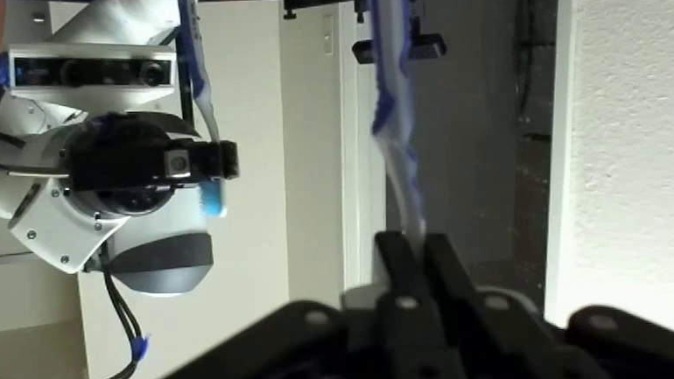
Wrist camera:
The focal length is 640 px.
[request] Which is closer to where the photo was taken from, the spot at pixel (462,17) or the spot at pixel (490,305)?
[reply] the spot at pixel (490,305)
[request] Which one is less deep in the scene, the spot at pixel (493,100) or the spot at pixel (641,66)?
[reply] the spot at pixel (641,66)
[request] Give me the range from the camera to the spot at pixel (340,163). No need to be exact. Don't use digits.
[reply] two hundred twenty-seven centimetres
[request] Estimate the camera's range to the spot at pixel (527,100). No need to be exact. Don't use digits.
[reply] two hundred forty centimetres
[request] i need the depth for the spot at pixel (492,122)
No need to be exact. Don't use digits.
[reply] two hundred thirty-six centimetres
